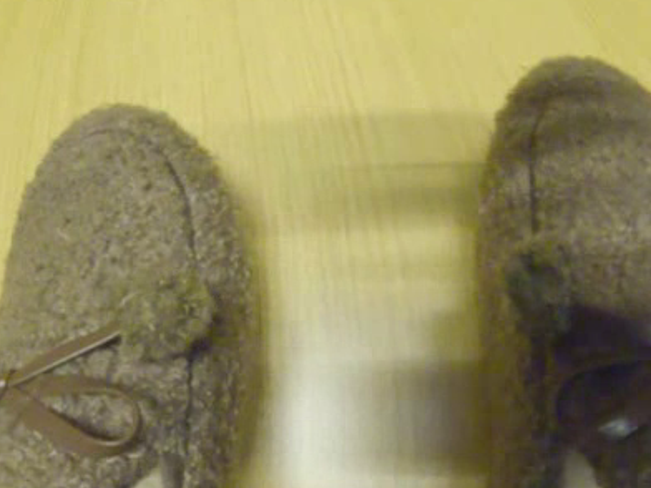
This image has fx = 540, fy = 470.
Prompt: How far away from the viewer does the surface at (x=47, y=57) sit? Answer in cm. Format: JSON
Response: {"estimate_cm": 26}

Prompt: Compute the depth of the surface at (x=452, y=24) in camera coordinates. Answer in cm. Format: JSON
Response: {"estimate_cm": 22}

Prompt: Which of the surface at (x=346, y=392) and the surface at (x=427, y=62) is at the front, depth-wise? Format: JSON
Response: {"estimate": "surface at (x=346, y=392)"}

